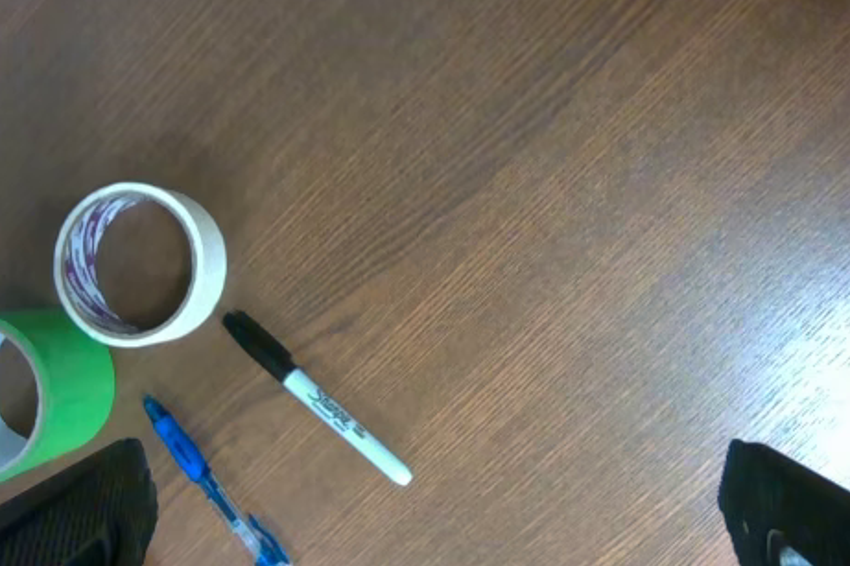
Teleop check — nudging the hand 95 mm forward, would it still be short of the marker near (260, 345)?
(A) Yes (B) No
(A)
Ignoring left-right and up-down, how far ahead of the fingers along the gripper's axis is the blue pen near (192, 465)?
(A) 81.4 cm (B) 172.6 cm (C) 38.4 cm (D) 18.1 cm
(D)
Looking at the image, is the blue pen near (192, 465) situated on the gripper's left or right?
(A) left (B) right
(A)
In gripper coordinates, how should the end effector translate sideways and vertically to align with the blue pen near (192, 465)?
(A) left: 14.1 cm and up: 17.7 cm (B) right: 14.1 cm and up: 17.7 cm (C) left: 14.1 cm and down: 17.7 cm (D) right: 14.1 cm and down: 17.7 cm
(C)
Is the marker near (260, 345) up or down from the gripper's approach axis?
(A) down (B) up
(A)
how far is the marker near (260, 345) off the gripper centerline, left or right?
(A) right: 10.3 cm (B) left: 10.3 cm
(B)
